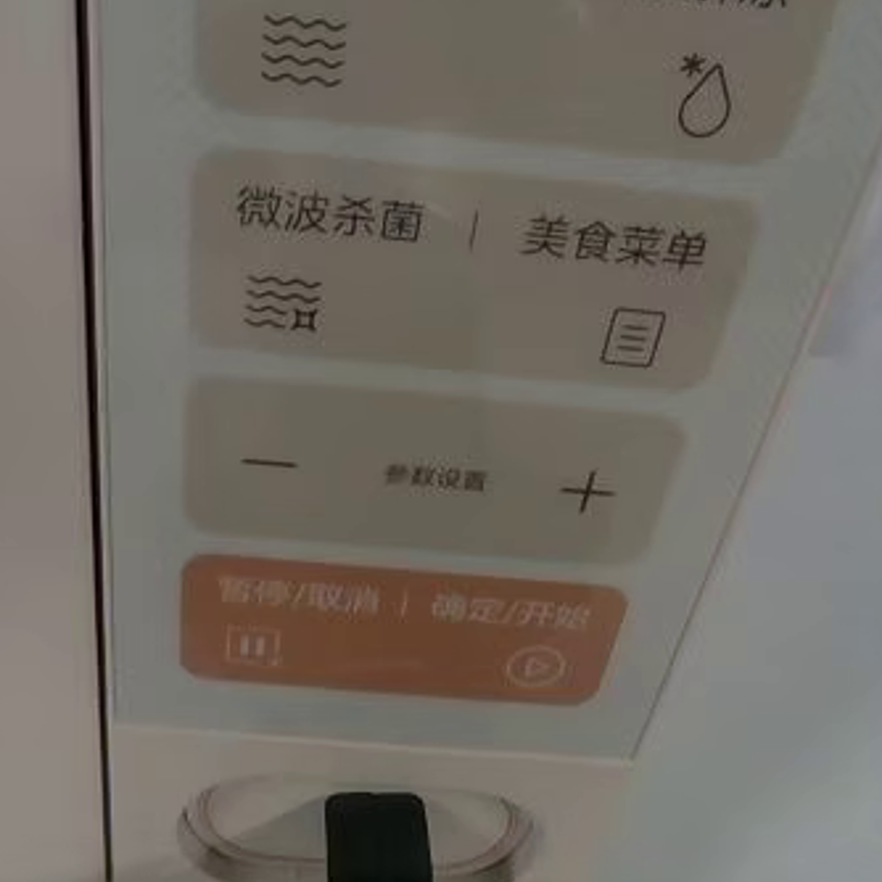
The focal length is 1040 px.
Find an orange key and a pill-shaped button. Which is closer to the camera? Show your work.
Orange key: at (405, 637), depth ≈ 13.9 cm
Pill-shaped button: at (249, 825), depth ≈ 16.4 cm
Comparison: 13.9 < 16.4
Closer to the camera: orange key
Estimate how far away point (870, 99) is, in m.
0.10
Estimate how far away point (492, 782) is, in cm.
15.7
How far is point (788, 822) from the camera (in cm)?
22.9
